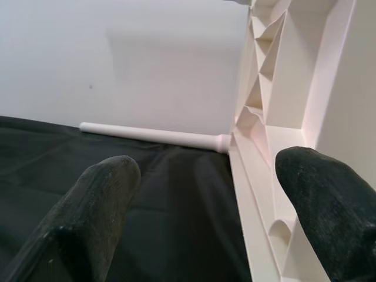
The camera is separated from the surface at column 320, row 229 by 7.0cm.
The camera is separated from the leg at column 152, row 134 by 62.1cm.
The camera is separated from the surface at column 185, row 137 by 60.9cm.
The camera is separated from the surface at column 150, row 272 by 20.7cm.
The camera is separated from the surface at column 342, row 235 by 6.2cm.
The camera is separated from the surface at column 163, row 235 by 26.0cm.
